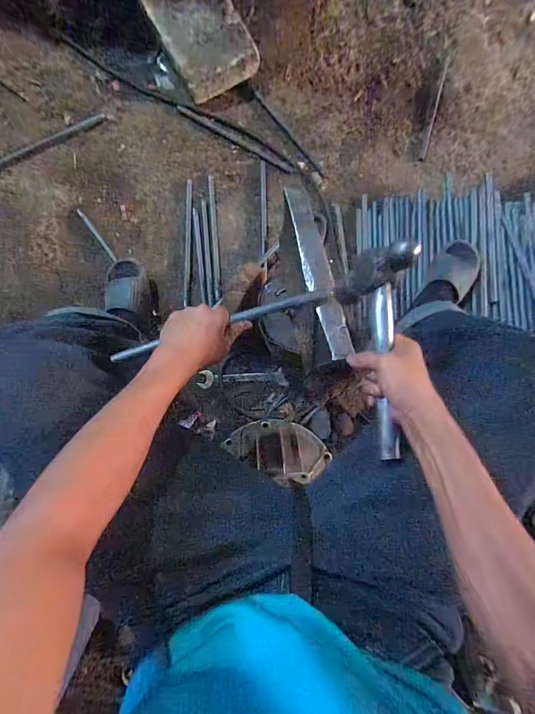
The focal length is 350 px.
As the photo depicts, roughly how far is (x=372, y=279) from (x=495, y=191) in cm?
74.6

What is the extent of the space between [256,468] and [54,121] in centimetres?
100.4

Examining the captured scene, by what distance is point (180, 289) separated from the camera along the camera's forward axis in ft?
2.883

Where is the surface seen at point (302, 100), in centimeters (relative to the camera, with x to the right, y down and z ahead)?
(9.8, -72.1, 98.7)

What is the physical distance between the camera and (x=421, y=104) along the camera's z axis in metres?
1.020

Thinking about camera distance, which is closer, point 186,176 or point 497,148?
point 186,176

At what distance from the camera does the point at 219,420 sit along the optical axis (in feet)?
2.870

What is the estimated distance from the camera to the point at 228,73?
2.945 feet

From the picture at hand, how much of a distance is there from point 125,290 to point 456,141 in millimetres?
999

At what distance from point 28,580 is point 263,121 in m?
1.079

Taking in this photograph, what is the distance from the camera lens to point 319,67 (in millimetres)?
996

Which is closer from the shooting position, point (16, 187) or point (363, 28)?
point (16, 187)

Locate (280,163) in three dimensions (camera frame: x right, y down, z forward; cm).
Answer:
(3.6, -52.3, 95.0)

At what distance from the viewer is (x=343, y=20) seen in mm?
1020

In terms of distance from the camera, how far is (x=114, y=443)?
332 mm

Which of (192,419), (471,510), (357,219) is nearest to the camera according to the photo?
(471,510)

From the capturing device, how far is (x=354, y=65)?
1.016 m

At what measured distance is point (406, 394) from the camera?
1.286 feet

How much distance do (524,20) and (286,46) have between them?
746 mm

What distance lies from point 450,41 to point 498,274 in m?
0.760

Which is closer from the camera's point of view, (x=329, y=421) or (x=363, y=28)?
(x=329, y=421)

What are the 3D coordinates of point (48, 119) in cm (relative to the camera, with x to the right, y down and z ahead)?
(-56.4, -61.0, 90.3)

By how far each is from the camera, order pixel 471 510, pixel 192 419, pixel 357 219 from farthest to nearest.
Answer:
pixel 357 219
pixel 192 419
pixel 471 510
